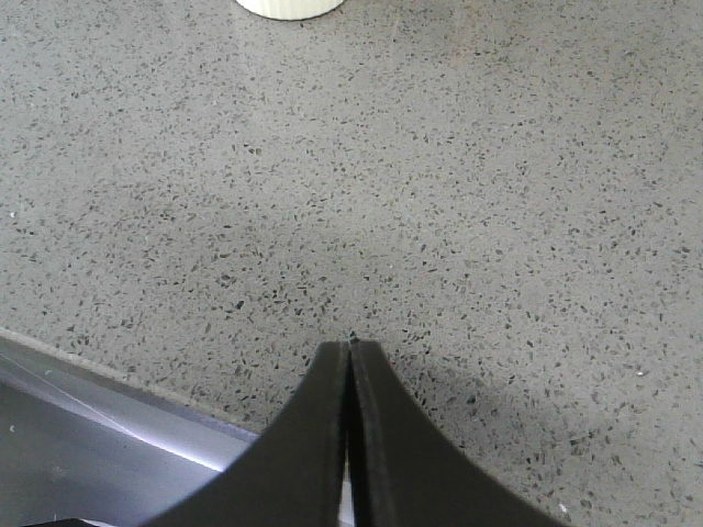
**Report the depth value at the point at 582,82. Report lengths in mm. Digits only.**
288

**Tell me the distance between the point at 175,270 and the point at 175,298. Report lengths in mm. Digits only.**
13

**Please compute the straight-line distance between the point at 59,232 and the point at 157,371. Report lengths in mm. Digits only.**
82

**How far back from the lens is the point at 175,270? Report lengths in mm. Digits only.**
232

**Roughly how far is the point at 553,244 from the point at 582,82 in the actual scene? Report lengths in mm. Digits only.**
105

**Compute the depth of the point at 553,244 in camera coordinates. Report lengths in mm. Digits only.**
238

